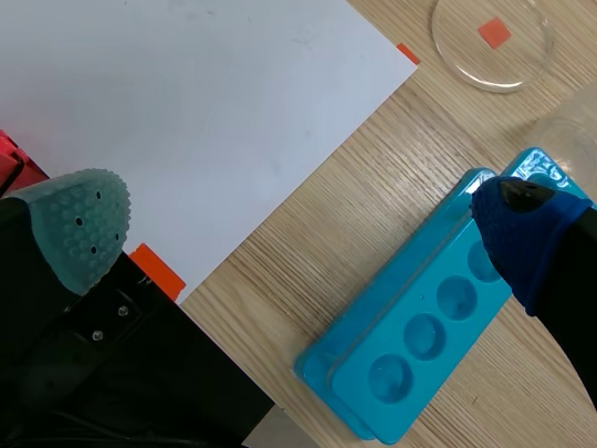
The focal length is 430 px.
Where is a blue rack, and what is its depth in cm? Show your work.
Pixel: (426, 337)
Opposite edges: (384, 266), (470, 345)
Span in the image = √((470 - 384)² + (345 - 266)²) = 117 px
Actual span ≈ 6.2 cm
Distance = focal length × actual span / span in the image = 430 × 6.2 / 117 = 22.8 cm
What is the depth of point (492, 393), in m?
0.25
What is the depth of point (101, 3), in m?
0.26
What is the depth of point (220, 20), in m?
0.28
